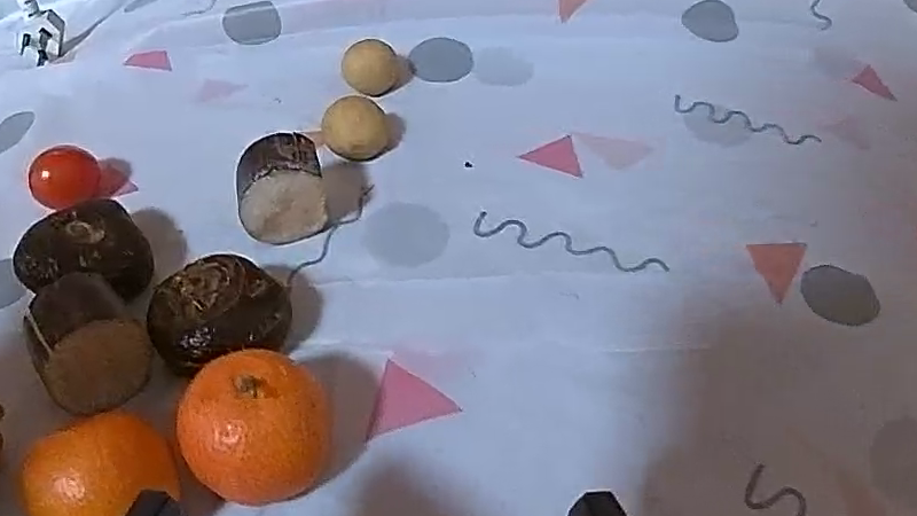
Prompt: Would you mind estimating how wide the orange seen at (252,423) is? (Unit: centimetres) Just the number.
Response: 3.9

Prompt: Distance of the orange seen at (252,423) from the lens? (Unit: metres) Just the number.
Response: 0.161

